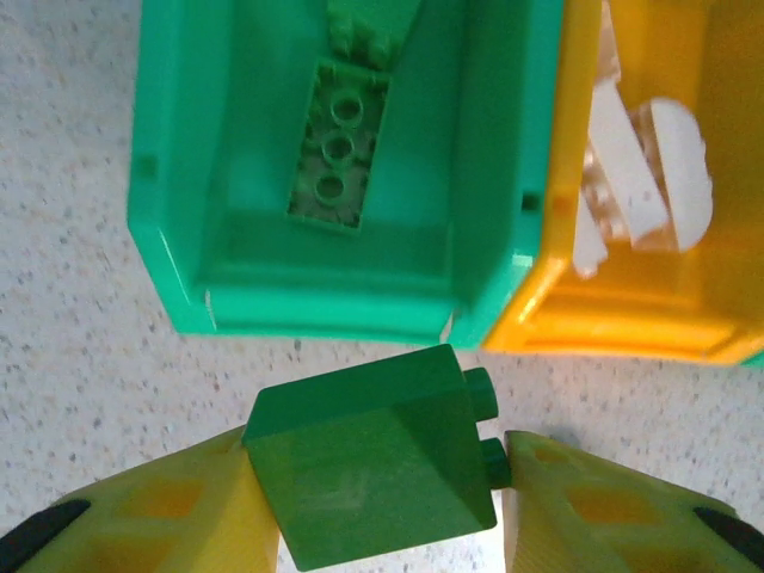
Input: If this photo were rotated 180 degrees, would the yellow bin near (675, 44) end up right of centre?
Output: no
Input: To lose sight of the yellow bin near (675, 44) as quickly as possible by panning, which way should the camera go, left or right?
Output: left
